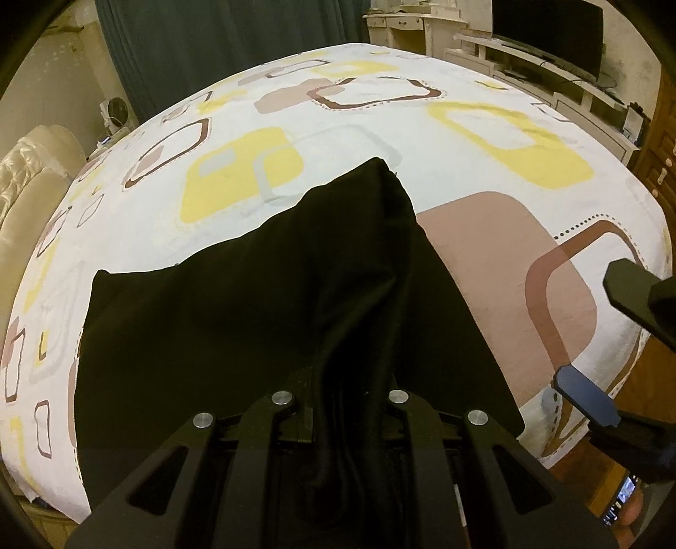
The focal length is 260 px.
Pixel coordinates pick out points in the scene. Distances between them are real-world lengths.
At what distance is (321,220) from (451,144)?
10.26 inches

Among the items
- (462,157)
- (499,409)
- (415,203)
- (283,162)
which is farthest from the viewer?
(283,162)

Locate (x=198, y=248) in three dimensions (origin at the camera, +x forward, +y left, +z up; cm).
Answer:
(24.1, 14.8, 3.6)

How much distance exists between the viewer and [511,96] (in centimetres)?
38.3

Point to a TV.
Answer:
[549, 33]

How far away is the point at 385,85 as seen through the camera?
429 millimetres

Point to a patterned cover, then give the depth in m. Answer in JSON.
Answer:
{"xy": [464, 139], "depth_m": 0.278}

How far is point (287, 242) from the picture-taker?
0.414 ft

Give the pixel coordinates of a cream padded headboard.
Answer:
(30, 181)

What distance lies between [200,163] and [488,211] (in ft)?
1.402

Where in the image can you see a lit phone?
[621, 502]

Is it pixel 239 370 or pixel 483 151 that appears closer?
pixel 239 370

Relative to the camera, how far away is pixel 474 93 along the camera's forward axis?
1.250 feet

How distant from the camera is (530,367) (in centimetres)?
13.4

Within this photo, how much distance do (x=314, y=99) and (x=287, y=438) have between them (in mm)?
552

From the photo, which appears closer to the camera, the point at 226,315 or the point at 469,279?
the point at 226,315

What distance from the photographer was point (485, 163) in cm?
24.8

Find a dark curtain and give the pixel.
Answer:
(211, 42)

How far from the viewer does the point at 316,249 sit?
0.120 metres

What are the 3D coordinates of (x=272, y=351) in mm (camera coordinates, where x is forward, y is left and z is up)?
(123, 34, -34)

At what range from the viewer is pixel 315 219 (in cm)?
12.1

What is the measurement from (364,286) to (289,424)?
63 mm
